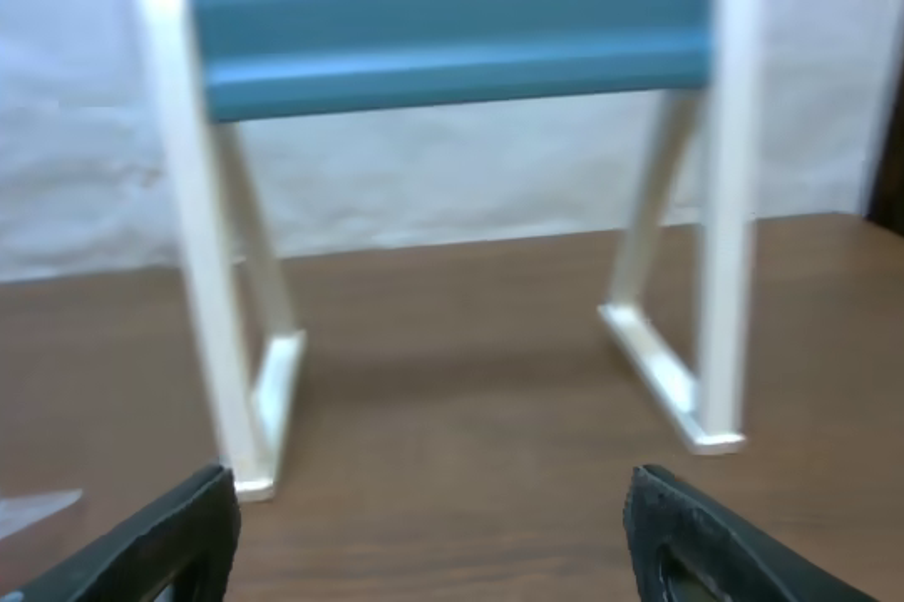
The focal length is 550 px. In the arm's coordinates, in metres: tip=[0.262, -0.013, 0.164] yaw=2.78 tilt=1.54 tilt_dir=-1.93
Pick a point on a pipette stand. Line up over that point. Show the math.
Pipette stand: at (451, 49)
Going straight down, the gripper lands: below the image
Offset right in the image ~ 0.010 m
Offset up in the image ~ 0.235 m
Image right, in the arm's axes = (cos(yaw), sin(yaw)) = (cos(2.78), sin(2.78)) = (-0.935, 0.354)
Image up, in the arm's axes = (-sin(yaw), cos(yaw)) = (-0.354, -0.935)
Move = offset right * image right + offset up * image up = 0.010 * (-0.935, 0.354) + 0.235 * (-0.354, -0.935) = (-0.093, -0.216) m
New position = tip + move = (0.262, -0.013) + (-0.093, -0.216) = (0.169, -0.229) m
Length of the move = sqrt((-0.093)**2 + (-0.216)**2) = 0.235 m
Lined up to begin with (within 0.02 m)? 0.235 >= 0.02, so no
